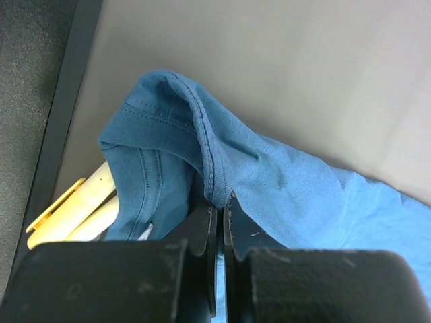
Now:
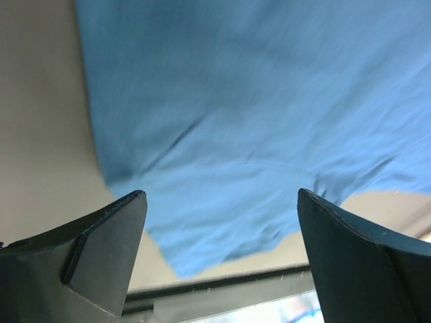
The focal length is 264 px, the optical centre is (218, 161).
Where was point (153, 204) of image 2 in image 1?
out of view
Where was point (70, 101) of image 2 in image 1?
out of view
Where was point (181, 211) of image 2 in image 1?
out of view
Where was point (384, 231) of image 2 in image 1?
on the gripper
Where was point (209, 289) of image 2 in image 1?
out of view
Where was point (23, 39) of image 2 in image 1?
out of view
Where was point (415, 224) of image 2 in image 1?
out of view
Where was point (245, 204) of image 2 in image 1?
out of view
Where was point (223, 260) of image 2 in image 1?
out of view
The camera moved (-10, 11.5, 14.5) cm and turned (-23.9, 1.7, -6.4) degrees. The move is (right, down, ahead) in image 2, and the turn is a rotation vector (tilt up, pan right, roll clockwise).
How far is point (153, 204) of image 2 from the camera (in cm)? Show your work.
In image 1: out of view, so can't triangulate
Estimated depth ~ 19.2 cm
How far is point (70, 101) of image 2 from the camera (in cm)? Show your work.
In image 1: out of view, so can't triangulate
Estimated depth ~ 11.9 cm
